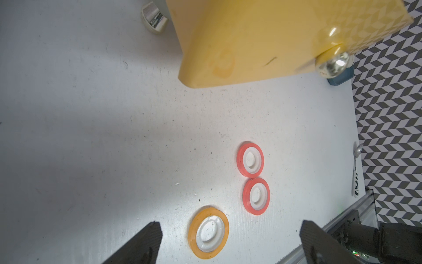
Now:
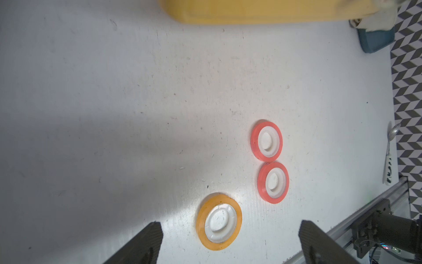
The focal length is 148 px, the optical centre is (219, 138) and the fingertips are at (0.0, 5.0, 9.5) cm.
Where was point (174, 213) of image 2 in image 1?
[169, 225]
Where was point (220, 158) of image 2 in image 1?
[210, 174]
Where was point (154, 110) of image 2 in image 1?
[155, 134]
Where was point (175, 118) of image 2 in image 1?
[173, 140]
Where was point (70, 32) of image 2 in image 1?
[89, 70]
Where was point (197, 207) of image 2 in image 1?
[189, 219]
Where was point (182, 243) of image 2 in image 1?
[175, 253]
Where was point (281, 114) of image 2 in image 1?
[263, 136]
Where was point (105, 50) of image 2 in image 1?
[117, 85]
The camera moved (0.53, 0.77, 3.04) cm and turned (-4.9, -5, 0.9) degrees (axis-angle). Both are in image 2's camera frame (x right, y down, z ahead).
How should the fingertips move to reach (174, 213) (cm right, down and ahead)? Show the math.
Same point in image 1: (169, 225)
Lens distortion: small
With the camera's turn undone = (169, 225) rotated by (4.9, 5, -0.9) degrees = (186, 208)
Parallax in x = 186 - 174 = 12 px
Pixels from centre = 186 - 219 = -33 px
Depth = (focal length * move right - pixels from centre * move ahead) / parallax = (148 * 0.53 - (-33) * 3.04) / 12 = (78.44 - (-100.32)) / 12 = 178.76 / 12 = 14.9 cm
Right of the camera: about -4.5 cm
Down from the camera: about 7.1 cm
From the fingertips = (right, down, depth) - fingertips = (-4.5, 7.1, 14.9) - (0.0, 5.0, 9.5) = (-4.5, 2.1, 5.4) cm
Between the fingers? no
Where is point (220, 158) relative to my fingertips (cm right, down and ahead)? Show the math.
Same point in image 1: (210, 174)
Lens distortion: small
With the camera's turn undone = (210, 174) rotated by (4.9, 5, -0.9) degrees = (223, 161)
Parallax in x = 223 - 220 = 3 px, too small to triangulate
Depth: about 18.0 cm
Right of the camera: about 0.2 cm
Down from the camera: about 2.3 cm
From the fingertips = (right, down, depth) - fingertips = (0.2, 2.3, 18.0) - (0.0, 5.0, 9.5) = (0.2, -2.7, 8.5) cm
Between the fingers? no
